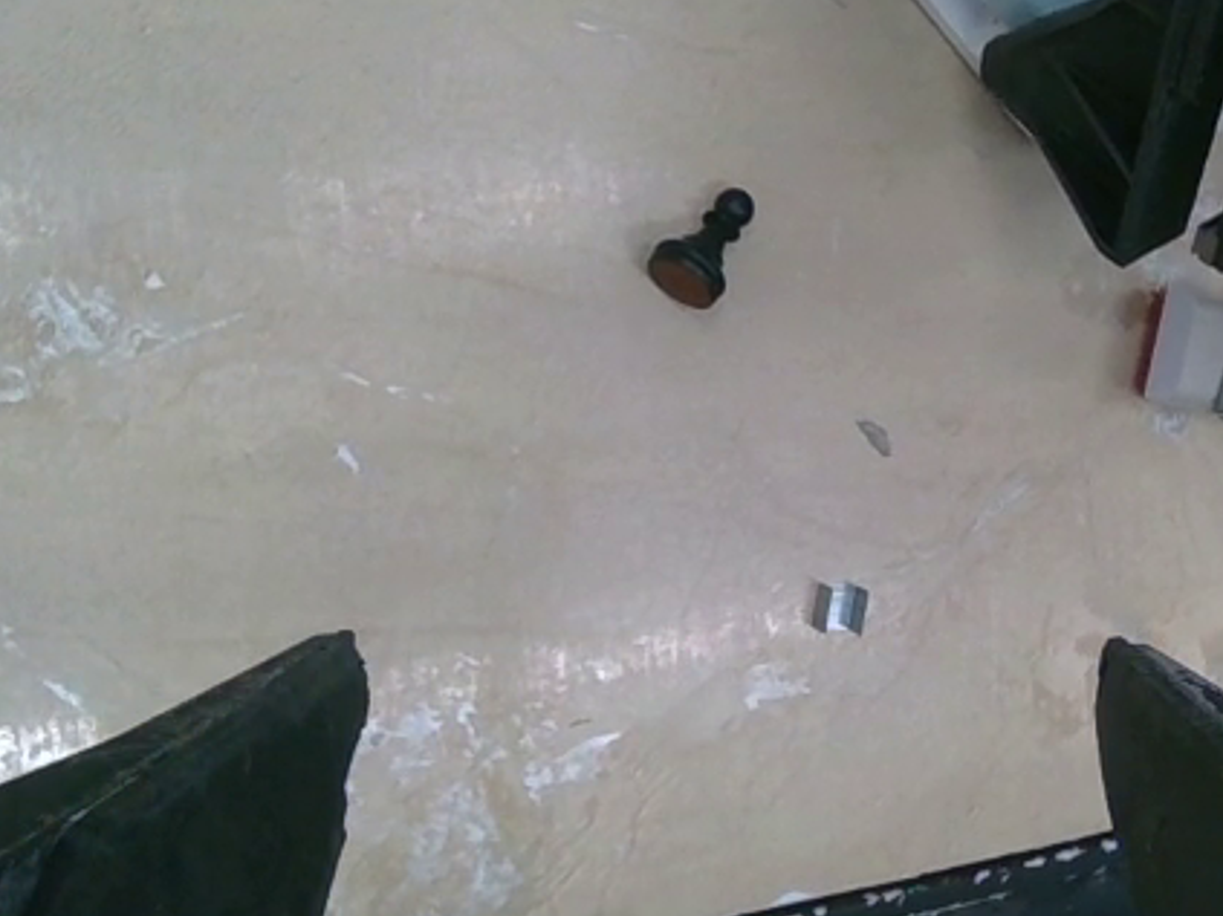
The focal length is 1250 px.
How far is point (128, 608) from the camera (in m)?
0.29
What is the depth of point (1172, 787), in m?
0.12
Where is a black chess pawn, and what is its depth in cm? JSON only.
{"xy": [689, 258], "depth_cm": 31.6}
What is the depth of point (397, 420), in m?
0.31
